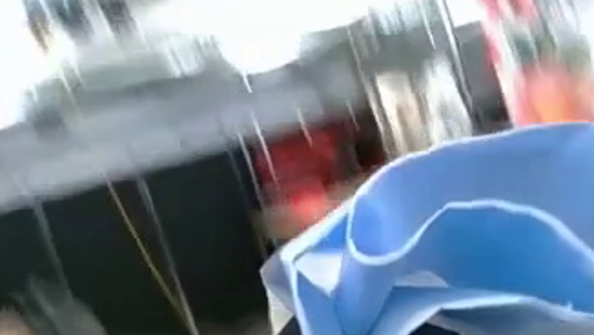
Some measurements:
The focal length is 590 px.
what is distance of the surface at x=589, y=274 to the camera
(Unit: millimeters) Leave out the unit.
90
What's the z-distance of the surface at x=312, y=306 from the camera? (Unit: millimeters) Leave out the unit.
88
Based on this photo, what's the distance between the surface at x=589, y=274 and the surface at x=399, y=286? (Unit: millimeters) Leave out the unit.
29
